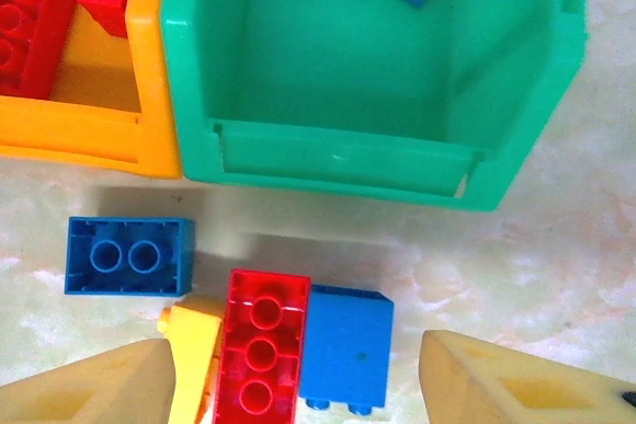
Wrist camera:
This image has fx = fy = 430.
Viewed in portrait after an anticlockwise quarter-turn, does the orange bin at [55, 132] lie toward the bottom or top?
Bottom.

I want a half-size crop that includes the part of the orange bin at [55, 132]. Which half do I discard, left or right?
Right.

